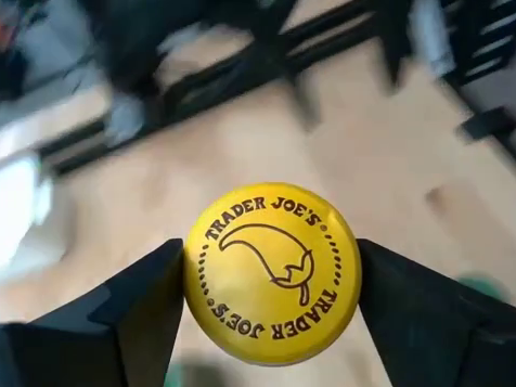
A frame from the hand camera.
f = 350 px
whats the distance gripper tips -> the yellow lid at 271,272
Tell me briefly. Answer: roughly 2.0 cm
